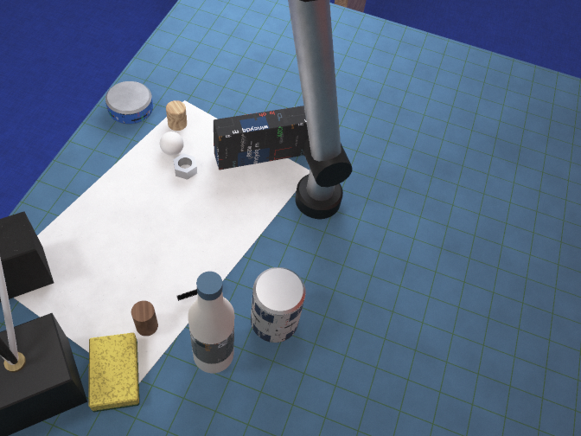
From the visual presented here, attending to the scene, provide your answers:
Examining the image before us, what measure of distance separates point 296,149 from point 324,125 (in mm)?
242

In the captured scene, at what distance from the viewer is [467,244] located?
1019mm

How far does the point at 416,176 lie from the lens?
1093 millimetres

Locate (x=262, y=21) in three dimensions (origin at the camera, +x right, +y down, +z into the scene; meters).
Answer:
(-0.062, -0.436, 1.297)

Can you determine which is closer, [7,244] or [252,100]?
[7,244]

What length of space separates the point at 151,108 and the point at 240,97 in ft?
0.578

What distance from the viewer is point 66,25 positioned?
2426 millimetres

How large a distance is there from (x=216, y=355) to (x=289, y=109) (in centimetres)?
45.5

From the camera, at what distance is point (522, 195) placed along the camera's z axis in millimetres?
1089

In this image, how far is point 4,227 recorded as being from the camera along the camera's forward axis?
83.4 cm

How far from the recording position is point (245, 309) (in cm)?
91.5

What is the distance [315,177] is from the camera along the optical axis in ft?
3.025

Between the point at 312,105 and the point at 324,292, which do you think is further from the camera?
the point at 324,292

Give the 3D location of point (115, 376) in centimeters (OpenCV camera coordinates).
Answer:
(-24.3, 22.0, 81.0)

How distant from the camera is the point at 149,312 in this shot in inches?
32.98

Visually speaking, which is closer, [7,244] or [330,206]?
[7,244]

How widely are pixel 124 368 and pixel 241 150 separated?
418mm
